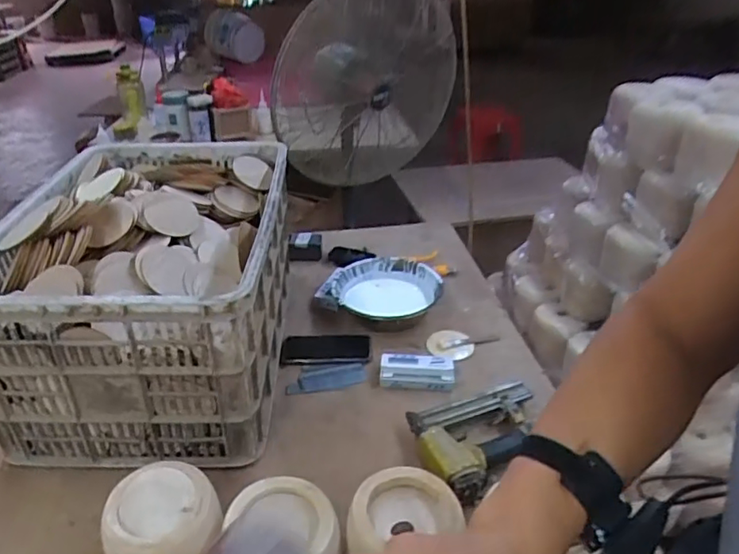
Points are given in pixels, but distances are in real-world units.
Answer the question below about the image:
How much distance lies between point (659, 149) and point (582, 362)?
856 millimetres

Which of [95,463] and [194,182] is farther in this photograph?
[194,182]

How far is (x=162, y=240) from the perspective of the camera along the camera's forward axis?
0.807m

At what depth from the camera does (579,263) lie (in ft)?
4.178

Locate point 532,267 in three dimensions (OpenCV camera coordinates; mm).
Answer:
(426, -24, 1528)

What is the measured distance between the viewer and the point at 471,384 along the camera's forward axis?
0.944 meters

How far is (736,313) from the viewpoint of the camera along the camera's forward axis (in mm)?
412

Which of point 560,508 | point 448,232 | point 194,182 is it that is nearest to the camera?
point 560,508

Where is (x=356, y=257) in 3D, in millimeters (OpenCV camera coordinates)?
(-28, -41, 1180)

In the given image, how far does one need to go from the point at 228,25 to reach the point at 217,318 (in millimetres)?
2039

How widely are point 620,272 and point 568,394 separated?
0.847 m

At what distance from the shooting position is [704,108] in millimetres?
1125

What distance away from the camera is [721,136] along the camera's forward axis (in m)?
1.080

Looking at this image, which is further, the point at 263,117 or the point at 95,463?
the point at 263,117

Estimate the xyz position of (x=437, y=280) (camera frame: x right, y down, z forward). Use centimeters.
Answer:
(13.4, 0.7, 113.8)

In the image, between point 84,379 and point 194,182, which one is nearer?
point 84,379

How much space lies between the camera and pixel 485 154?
8.892 feet

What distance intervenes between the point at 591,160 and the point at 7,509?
4.499 ft

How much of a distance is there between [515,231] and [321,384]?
3.344ft

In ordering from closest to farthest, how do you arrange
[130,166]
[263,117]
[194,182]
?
[194,182] → [130,166] → [263,117]

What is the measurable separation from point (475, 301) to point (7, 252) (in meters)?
0.815

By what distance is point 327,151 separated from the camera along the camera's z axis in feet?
5.434

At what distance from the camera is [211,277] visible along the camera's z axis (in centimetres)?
81.3
